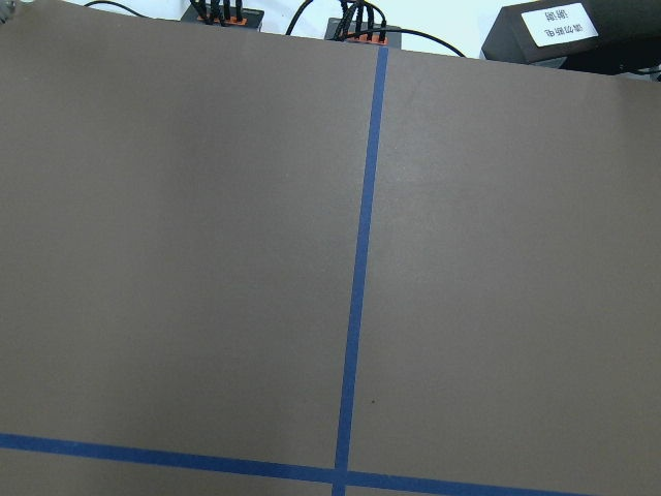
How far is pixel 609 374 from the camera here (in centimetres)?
39.5

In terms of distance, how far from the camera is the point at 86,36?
46.7 centimetres

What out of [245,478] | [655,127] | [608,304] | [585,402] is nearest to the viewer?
[245,478]

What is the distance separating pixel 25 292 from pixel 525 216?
435 millimetres

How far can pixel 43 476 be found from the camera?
34.9 centimetres

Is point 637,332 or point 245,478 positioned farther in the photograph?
point 637,332

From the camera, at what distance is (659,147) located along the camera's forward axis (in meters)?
0.465

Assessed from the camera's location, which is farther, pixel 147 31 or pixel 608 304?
pixel 147 31

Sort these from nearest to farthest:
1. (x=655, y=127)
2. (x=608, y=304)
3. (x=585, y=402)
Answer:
(x=585, y=402) < (x=608, y=304) < (x=655, y=127)

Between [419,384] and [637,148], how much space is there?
31.8 cm

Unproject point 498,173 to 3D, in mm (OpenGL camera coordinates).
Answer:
(157, 69, -447)

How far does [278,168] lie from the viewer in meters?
0.436

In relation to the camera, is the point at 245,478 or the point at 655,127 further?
the point at 655,127

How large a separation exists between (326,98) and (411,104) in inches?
3.26

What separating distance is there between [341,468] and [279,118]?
12.17 inches

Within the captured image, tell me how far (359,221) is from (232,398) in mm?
182

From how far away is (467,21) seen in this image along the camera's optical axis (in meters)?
0.625

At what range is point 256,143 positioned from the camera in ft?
1.452

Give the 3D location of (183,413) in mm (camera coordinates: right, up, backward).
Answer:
(-114, -130, -368)

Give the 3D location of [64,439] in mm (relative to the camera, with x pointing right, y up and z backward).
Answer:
(-201, -146, -358)

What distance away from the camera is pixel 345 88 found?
1.528 feet

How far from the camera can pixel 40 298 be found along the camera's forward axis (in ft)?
1.276

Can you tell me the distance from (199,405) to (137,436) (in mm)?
50
